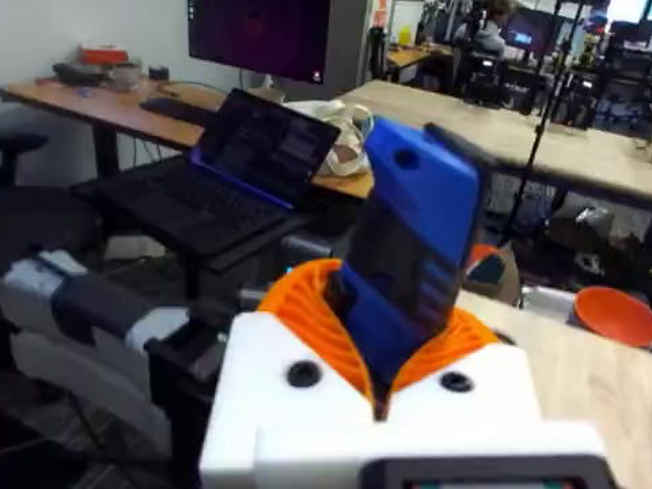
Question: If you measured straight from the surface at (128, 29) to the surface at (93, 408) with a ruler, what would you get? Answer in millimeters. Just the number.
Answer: 1694

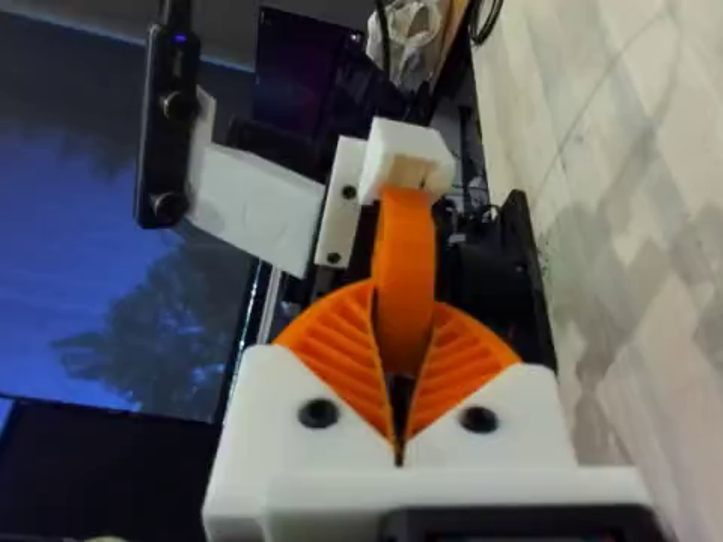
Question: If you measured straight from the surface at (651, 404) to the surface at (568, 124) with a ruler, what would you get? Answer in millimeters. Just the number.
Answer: 255

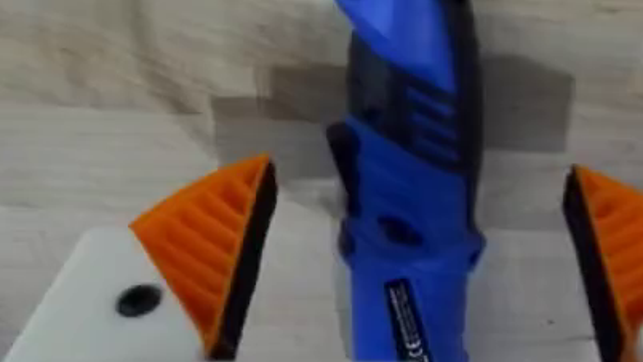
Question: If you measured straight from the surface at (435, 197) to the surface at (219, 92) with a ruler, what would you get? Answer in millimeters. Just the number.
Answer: 91

